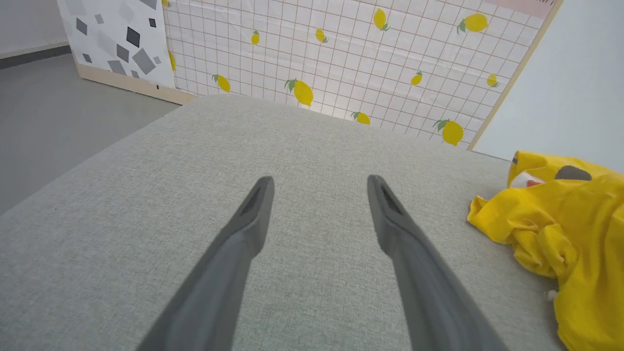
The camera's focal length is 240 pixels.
point [322, 302] → point [313, 319] length (centimeters) = 1.3
camera-to-point [224, 260] distance (centimeters) = 6.8
depth to point [322, 302] (centimeters) = 16.7
front-most of point [302, 313], point [308, 122] = point [302, 313]
depth at point [313, 319] (centimeters) = 15.9
point [321, 309] depth from viewpoint (centimeters) = 16.4
point [206, 60] z distance from camera (centimeters) = 92.5
